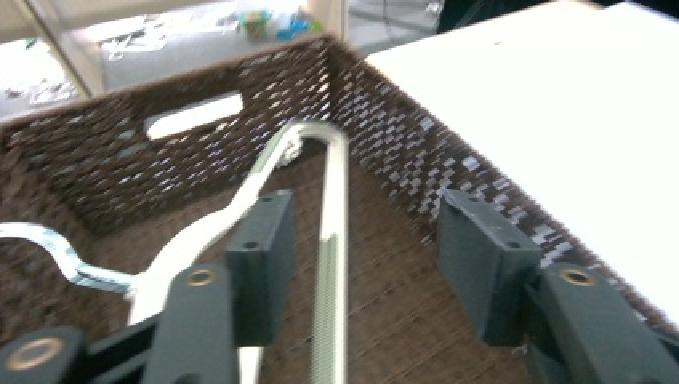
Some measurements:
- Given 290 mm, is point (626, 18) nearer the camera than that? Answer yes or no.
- no
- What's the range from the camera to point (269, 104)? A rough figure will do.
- 317 mm
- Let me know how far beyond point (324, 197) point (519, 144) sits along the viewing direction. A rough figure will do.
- 66 mm
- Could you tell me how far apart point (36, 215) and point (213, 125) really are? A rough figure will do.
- 140 mm
